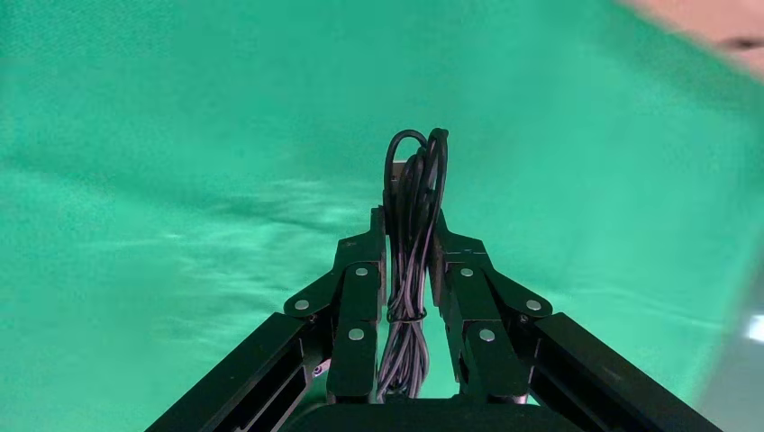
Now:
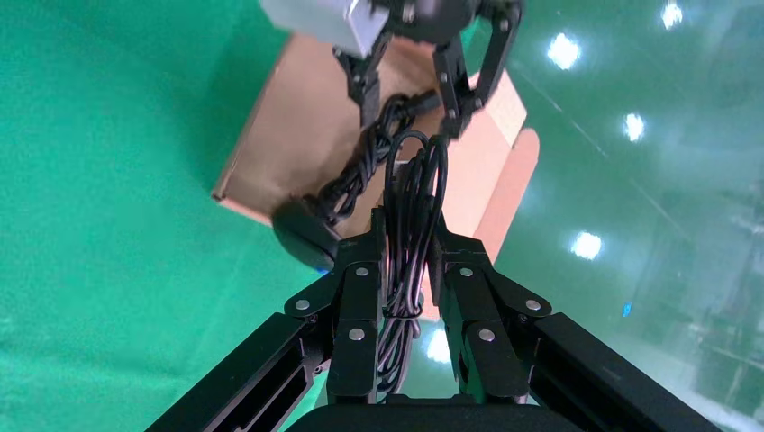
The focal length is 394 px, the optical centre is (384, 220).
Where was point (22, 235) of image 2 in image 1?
[394, 84]
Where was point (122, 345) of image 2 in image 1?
[504, 244]
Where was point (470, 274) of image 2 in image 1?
on the gripper
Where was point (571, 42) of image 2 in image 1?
out of view
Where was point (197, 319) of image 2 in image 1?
[590, 207]
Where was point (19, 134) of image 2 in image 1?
out of view
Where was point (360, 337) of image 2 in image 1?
on the gripper
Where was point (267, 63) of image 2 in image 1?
out of view
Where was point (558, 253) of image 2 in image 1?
out of view
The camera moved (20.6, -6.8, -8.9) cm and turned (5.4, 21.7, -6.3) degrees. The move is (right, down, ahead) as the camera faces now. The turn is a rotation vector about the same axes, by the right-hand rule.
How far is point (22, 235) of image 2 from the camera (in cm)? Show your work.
In image 1: (394, 84)
Lens distortion: small
With the camera's turn undone = (394, 84) rotated by (-5.4, -21.7, 6.3) degrees = (255, 112)
Disparity in x = 255 - 22 = 233 px
Pixels from centre = 255 - 384 = -129 px
Depth = (focal length × move right - pixels from centre × move ahead) / disparity = (394 × 20.6 - (-129) × (-8.9)) / 233 = (8116.4 - 1148.1) / 233 = 6968.3 / 233 = 29.9 cm
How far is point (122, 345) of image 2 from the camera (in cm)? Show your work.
In image 1: (504, 244)
Lens distortion: small
With the camera's turn undone = (504, 244) rotated by (-5.4, -21.7, 6.3) degrees = (347, 285)
Disparity in x = 347 - 122 = 225 px
Pixels from centre = 347 - 384 = -37 px
Depth = (focal length × move right - pixels from centre × move ahead) / disparity = (394 × 20.6 - (-37) × (-8.9)) / 225 = (8116.4 - 329.3) / 225 = 7787.1 / 225 = 34.6 cm
